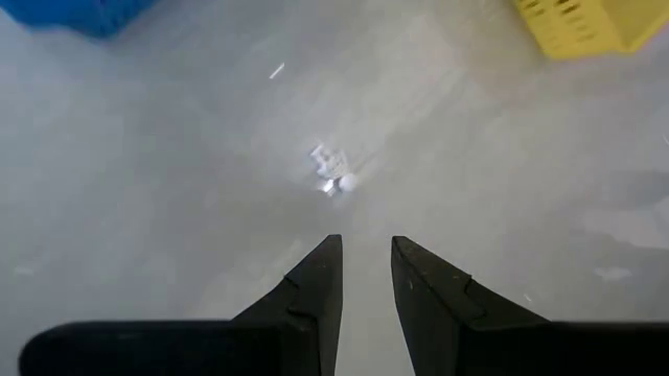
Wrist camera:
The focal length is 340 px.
How far away along the pointing direction is the blue basket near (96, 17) from the gripper fingertips?
1. 2.7 in
2. 5.7 in
3. 11.8 in
1. 2.7 in
Work out how much the end effector should move sideways and vertically to point at the blue basket.
1. left by 4.6 in, then up by 3.1 in
2. right by 4.6 in, then up by 3.1 in
3. right by 4.6 in, then down by 3.1 in
4. left by 4.6 in, then down by 3.1 in
1. left by 4.6 in, then up by 3.1 in
